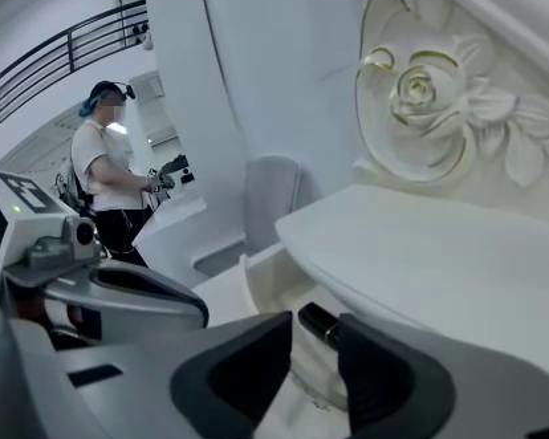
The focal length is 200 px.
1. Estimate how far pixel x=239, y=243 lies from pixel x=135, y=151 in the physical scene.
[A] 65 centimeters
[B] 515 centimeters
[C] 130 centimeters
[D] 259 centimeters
[D] 259 centimeters
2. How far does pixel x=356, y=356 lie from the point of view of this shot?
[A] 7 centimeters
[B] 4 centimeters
[A] 7 centimeters
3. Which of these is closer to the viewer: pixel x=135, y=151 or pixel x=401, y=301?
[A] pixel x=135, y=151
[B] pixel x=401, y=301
[B] pixel x=401, y=301
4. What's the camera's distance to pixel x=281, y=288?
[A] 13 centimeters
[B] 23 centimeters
[B] 23 centimeters
